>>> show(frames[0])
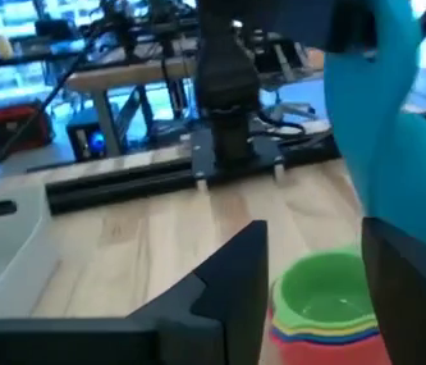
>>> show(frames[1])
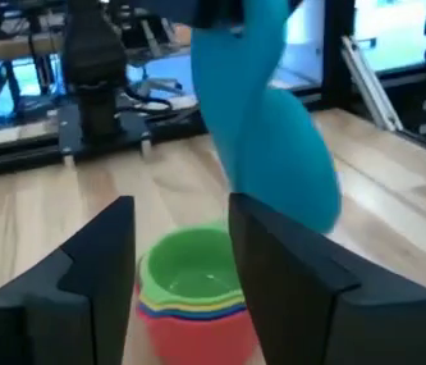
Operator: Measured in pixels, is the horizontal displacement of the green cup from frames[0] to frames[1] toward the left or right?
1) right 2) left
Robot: 2)
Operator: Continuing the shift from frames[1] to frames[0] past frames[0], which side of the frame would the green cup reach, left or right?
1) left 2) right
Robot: 2)
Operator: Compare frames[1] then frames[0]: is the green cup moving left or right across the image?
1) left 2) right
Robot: 2)
